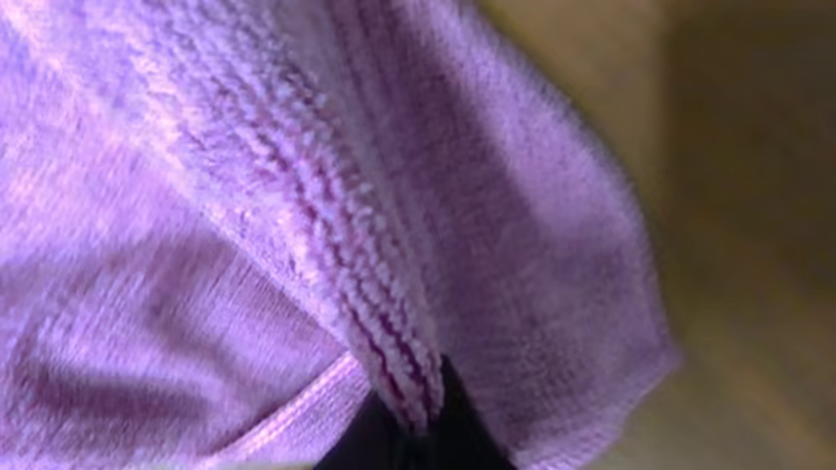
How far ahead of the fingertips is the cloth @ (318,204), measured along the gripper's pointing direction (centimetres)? Around 2.0 cm
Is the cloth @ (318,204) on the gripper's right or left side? Left
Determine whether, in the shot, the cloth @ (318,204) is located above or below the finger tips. Above
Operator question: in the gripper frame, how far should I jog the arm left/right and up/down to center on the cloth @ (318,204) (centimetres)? Left 2.2 cm; up 3.6 cm
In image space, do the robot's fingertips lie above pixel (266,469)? Yes
